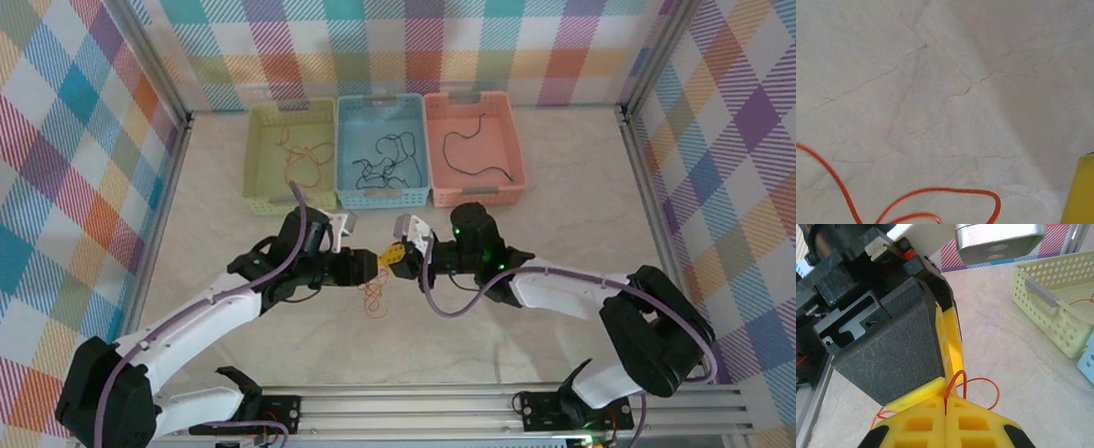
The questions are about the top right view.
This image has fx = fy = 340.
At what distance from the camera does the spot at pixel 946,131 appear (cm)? 27.4 centimeters.
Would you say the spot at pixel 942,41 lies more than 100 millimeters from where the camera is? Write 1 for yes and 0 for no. 1
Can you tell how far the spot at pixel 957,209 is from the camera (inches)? The spot at pixel 957,209 sits about 10.5 inches away.
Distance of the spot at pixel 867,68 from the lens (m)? 0.237 meters from the camera.
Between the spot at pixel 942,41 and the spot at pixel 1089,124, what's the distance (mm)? About 230 millimeters, straight-line.
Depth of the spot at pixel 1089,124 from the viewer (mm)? It's about 420 millimeters away.
